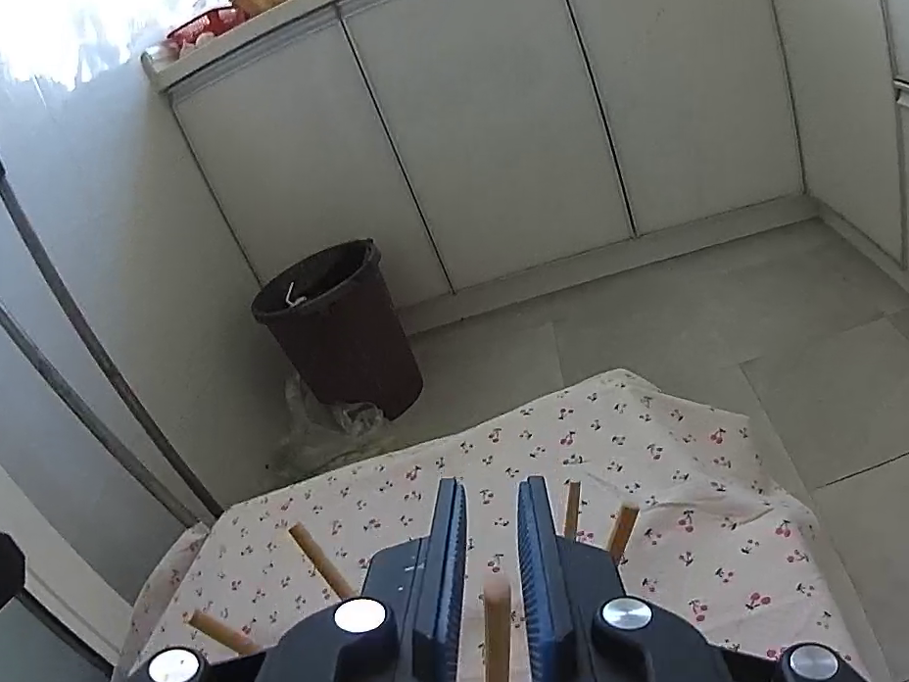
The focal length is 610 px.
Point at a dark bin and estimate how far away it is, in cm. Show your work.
Position in the image: (344, 338)
Opposite edges: (288, 358), (399, 320)
Span in pixels = √((399 − 288)² + (358 − 320)²) = 117 px
Actual span ≈ 21.4 cm
Depth = focal length × actual span / span in pixels = 610 × 21.4 / 117 = 111.6 cm
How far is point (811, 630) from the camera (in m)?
0.320
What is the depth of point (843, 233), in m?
1.110
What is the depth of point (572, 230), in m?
1.223
